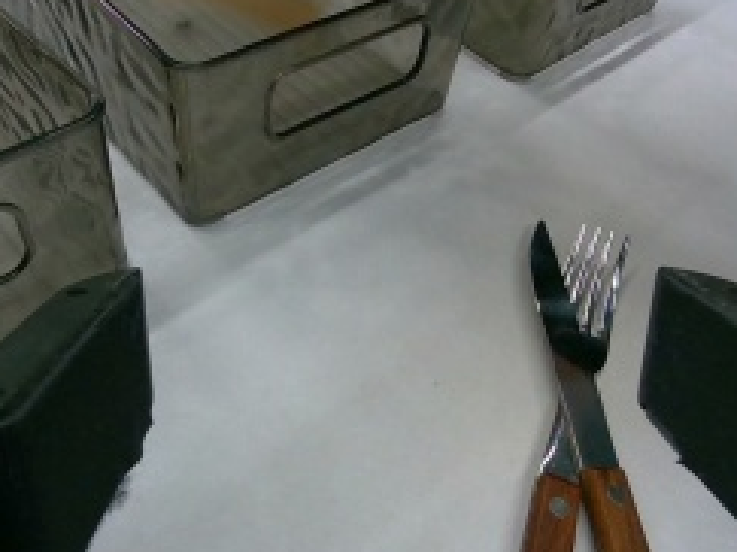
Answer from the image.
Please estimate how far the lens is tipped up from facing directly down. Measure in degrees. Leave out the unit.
39
